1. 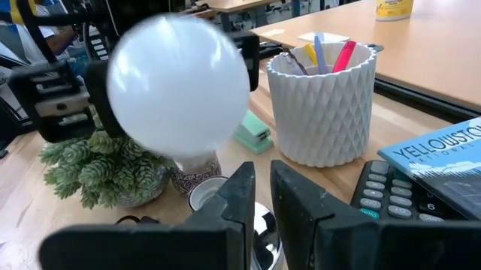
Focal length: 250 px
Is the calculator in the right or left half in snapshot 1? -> Right
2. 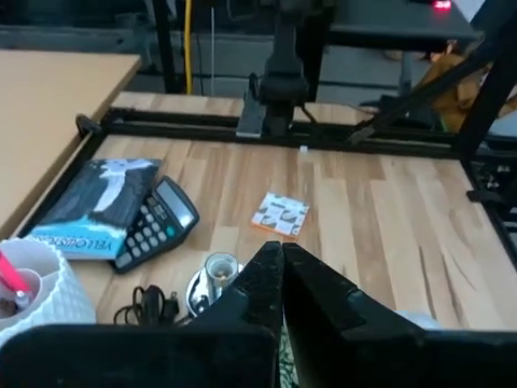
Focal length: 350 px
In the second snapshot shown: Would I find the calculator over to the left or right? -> Left
